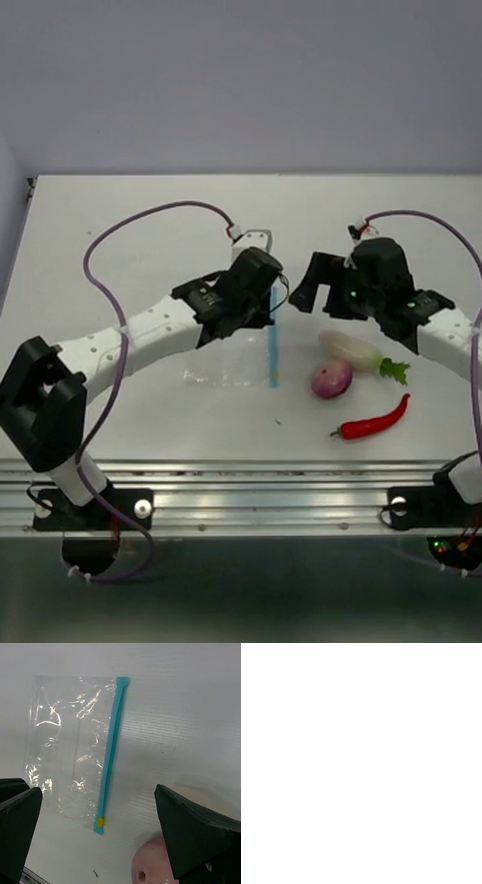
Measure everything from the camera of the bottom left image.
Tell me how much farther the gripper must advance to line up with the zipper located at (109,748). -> 4.7 in.
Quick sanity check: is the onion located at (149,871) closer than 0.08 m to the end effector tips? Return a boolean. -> False
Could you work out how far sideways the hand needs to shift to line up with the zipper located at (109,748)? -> 0.5 in right.
